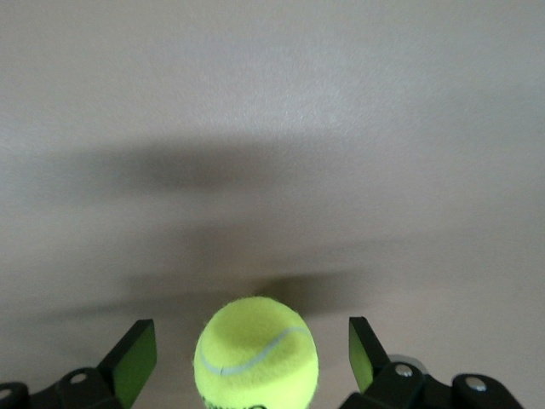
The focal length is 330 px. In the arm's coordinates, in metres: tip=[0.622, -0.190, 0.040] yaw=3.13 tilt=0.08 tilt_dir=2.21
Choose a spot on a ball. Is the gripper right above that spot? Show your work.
Ball: at (257, 353)
Going straight down, the gripper lands at: (252, 319)
Error right in the image ≈ 0.002 m
Error up in the image ≈ -0.010 m
Image right, in the arm's axes = (cos(yaw), sin(yaw)) = (cos(3.13), sin(3.13)) = (-1.000, 0.012)
Image up, in the arm's axes = (-sin(yaw), cos(yaw)) = (-0.012, -1.000)
Move = error right × image right + error up × image up = 0.002 × (-1.000, 0.012) + (-0.010) × (-0.012, -1.000) = (-0.002, 0.010) m
Target = tip + move = (0.622, -0.190) + (-0.002, 0.010) = (0.620, -0.180) m
Distance to move = √((-0.002)² + 0.010²) = 0.010 m
Lined up (within 0.02 m)? 0.010 < 0.02, so yes
